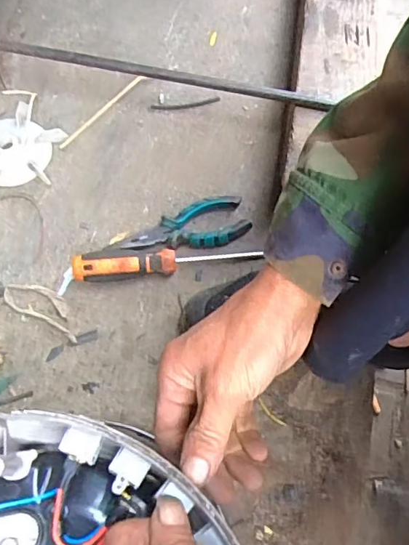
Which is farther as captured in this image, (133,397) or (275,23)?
(275,23)

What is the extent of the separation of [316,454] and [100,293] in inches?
11.06

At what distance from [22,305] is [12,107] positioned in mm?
266

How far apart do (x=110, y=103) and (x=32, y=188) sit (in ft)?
0.507

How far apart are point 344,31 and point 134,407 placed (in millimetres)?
521

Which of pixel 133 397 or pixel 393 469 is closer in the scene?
pixel 133 397

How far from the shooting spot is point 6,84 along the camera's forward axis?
0.649 m

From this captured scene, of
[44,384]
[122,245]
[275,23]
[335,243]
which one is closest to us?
[335,243]

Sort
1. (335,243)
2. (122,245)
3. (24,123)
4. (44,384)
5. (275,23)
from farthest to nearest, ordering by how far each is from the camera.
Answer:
(275,23), (24,123), (122,245), (44,384), (335,243)

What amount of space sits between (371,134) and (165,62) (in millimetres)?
456

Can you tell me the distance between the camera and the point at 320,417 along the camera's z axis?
51.3cm

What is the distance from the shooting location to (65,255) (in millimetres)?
557

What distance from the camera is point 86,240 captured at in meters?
0.567

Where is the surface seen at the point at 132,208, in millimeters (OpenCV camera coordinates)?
(-84, -76, 582)

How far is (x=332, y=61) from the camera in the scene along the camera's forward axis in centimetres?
60.3

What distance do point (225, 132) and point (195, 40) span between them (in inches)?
6.48

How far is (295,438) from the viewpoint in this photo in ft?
1.656

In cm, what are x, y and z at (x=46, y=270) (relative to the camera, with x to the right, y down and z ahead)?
(-17.3, -0.2, 54.8)

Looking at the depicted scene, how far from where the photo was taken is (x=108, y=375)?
0.511m

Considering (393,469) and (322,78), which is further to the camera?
(393,469)

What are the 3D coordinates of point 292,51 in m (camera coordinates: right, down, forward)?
(0.125, -0.315, 0.698)

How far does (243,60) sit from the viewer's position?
2.193 ft

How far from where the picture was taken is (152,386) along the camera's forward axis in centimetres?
50.8
